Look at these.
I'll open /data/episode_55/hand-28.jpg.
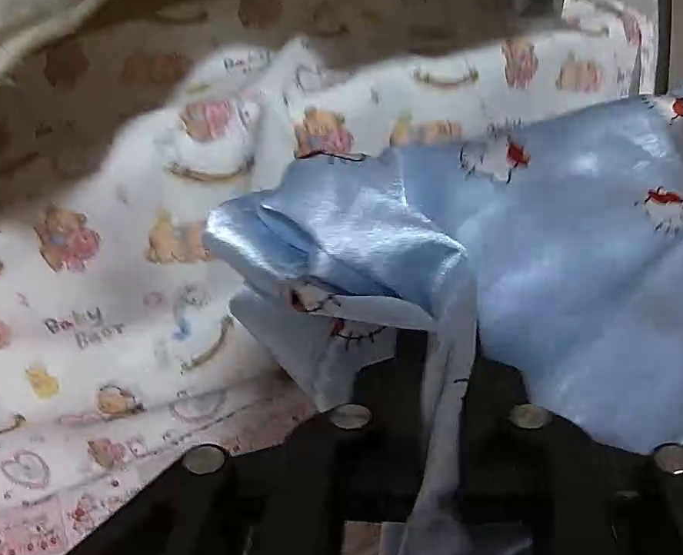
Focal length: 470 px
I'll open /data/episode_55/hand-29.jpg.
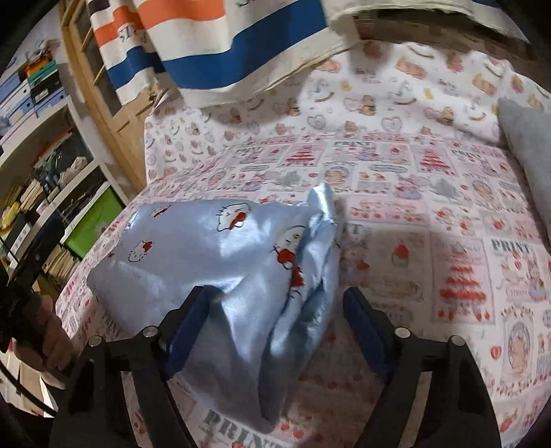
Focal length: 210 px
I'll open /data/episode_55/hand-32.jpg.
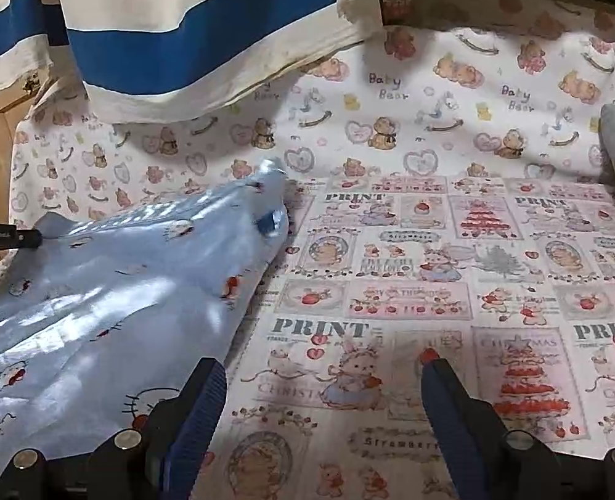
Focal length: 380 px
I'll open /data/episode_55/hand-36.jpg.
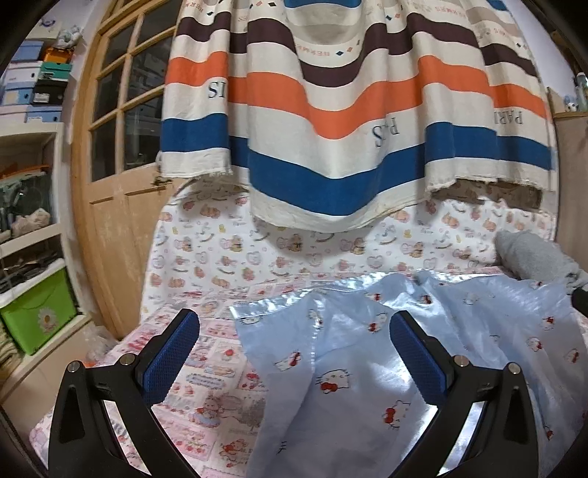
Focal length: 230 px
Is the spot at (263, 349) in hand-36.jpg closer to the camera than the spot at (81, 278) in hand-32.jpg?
Yes.
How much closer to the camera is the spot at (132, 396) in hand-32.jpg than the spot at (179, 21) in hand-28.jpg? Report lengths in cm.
11.0 cm.
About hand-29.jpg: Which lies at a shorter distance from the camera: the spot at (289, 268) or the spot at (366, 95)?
The spot at (289, 268).
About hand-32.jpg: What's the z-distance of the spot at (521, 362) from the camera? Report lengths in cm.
16.3 cm.
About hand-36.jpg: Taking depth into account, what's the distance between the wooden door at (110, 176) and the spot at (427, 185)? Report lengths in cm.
104.5 cm.
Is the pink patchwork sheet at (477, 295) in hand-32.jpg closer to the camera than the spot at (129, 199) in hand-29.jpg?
Yes.
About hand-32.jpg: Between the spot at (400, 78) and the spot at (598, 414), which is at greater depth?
The spot at (400, 78).
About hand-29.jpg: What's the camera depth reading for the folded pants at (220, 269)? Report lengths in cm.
12.3 cm.
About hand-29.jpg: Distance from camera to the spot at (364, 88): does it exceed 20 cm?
Yes.
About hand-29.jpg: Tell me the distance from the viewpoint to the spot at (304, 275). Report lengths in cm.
10.7 cm.
